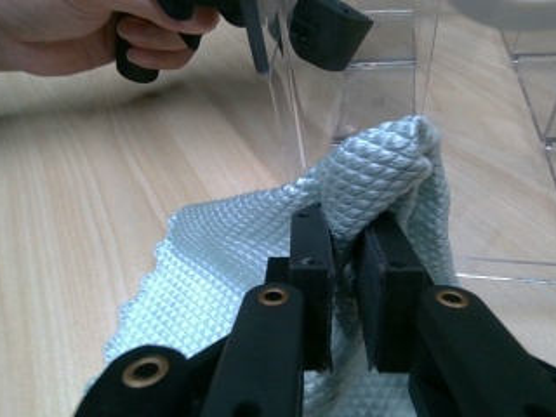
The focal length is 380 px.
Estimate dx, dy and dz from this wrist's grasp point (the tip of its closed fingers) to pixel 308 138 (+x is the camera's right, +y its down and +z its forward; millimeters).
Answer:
(0, -44, 89)

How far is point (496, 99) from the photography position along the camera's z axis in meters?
0.201

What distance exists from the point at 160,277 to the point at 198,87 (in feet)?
0.522

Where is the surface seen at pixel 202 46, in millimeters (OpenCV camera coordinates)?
(-58, -125, 294)

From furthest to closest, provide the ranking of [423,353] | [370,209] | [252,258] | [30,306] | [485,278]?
[30,306] > [485,278] > [252,258] > [370,209] > [423,353]

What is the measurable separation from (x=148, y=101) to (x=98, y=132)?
3.7cm

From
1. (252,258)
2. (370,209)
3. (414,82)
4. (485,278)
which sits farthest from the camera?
(414,82)

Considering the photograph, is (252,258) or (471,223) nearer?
(252,258)

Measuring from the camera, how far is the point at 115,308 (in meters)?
0.148

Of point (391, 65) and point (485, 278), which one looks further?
point (391, 65)

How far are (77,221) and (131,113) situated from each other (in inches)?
3.43

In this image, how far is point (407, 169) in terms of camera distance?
80 mm

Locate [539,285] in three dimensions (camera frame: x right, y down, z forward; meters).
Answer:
(0.093, 0.028, 0.128)

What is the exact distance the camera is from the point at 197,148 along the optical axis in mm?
209

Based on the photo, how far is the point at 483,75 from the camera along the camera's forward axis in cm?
21.8

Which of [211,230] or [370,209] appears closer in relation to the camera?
[370,209]

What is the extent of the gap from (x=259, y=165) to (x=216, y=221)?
0.076 m

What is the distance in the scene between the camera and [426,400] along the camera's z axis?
6.1cm

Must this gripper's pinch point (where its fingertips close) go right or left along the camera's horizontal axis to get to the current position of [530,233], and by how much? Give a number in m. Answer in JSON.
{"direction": "right", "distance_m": 0.084}

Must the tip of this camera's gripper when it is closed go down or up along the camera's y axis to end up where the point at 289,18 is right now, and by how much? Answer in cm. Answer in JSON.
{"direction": "up", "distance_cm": 7.7}

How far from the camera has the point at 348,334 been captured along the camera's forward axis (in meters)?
0.088

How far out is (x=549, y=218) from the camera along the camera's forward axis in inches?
5.74

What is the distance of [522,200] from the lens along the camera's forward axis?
0.503ft

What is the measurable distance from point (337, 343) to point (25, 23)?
20.0 cm

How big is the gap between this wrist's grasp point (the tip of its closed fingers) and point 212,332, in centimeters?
4.7

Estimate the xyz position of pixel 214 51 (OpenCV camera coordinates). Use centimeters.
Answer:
(-4.7, -11.8, 28.5)
